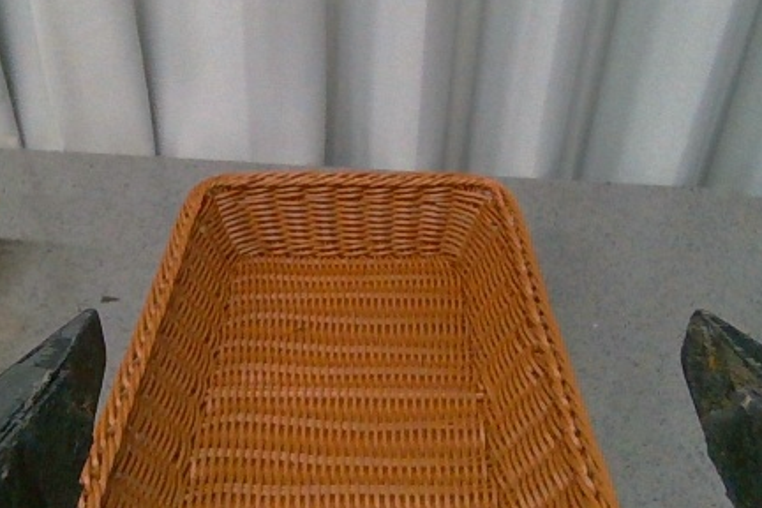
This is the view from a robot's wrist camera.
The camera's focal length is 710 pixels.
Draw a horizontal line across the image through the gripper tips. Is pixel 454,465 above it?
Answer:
No.
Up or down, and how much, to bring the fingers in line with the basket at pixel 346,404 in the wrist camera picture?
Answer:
Down by 271 millimetres.
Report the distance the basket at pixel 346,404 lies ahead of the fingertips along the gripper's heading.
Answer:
226 millimetres.
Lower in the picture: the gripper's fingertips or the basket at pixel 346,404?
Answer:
The basket at pixel 346,404.
